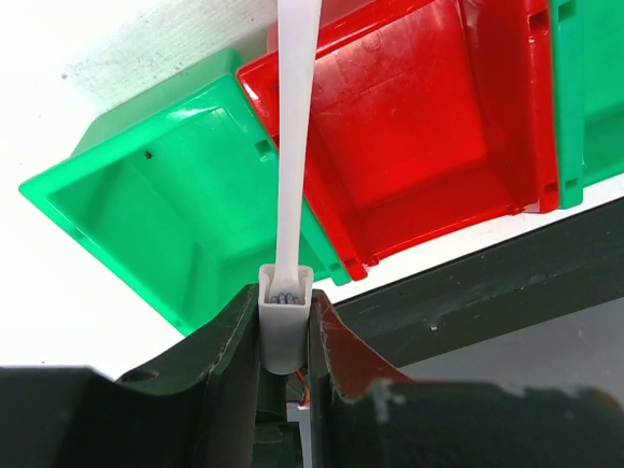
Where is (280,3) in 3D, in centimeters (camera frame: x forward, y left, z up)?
(10.1, 0.8, 5.4)

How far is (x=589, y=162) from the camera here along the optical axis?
267 millimetres

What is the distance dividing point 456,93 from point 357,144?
2.66 inches

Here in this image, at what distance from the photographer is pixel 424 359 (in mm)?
466

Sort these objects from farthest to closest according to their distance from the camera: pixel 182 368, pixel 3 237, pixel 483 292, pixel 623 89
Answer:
pixel 483 292, pixel 3 237, pixel 623 89, pixel 182 368

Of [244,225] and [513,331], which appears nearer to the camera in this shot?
[244,225]

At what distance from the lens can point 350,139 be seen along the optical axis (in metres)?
0.281

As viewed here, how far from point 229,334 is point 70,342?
389mm

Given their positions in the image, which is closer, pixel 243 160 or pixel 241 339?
pixel 241 339

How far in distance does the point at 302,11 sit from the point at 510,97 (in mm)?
150

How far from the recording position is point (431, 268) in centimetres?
37.6

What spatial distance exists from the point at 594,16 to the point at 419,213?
0.147 m

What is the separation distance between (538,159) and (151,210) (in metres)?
0.231

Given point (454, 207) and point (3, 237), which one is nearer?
point (454, 207)

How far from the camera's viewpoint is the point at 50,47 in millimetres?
231

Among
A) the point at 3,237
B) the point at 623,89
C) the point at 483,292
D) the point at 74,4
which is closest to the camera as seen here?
the point at 74,4

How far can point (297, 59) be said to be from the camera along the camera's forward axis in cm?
10.5

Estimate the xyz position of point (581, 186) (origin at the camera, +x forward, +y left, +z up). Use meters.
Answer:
(0.222, -0.140, 0.024)

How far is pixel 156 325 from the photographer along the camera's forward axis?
398mm

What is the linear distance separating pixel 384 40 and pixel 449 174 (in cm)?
10.6

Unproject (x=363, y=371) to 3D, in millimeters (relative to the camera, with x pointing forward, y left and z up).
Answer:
(78, -9, -25)

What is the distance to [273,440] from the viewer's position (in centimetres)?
34.4

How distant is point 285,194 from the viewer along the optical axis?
11.6 cm
